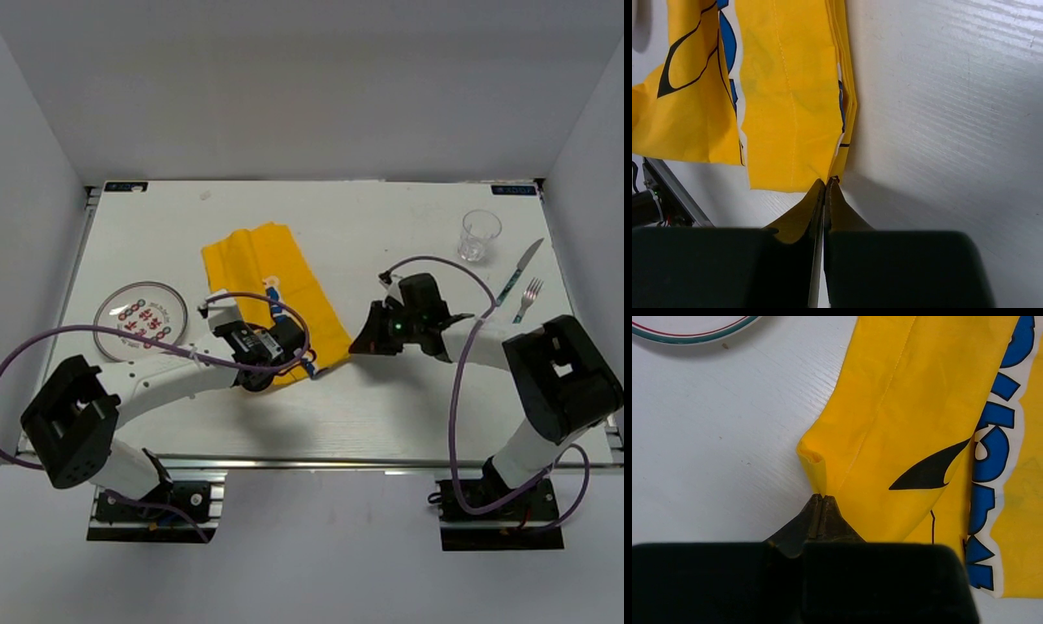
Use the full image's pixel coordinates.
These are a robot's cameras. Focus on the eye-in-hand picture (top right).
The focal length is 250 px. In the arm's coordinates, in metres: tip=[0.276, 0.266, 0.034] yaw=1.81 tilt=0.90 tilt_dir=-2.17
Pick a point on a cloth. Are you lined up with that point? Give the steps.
Cloth: pixel (792, 96)
Spot straight below the gripper: (850, 176)
Gap right in the picture ≈ -0.035 m
Gap up in the picture ≈ 0.051 m
Picture right, in the arm's axes = (cos(yaw), sin(yaw)) = (cos(1.81), sin(1.81)) = (-0.237, 0.972)
Picture up, in the arm's axes = (-sin(yaw), cos(yaw)) = (-0.972, -0.237)
Move = gap right * picture right + gap up * picture up = -0.035 * (-0.237, 0.972) + 0.051 * (-0.972, -0.237) = (-0.041, -0.046) m
Target = tip + move = (0.276, 0.266) + (-0.041, -0.046) = (0.235, 0.220) m
Distance to move = sqrt((-0.041)^2 + (-0.046)^2) = 0.062 m
Lined up (within 0.02 m)? 0.062 >= 0.02, so no
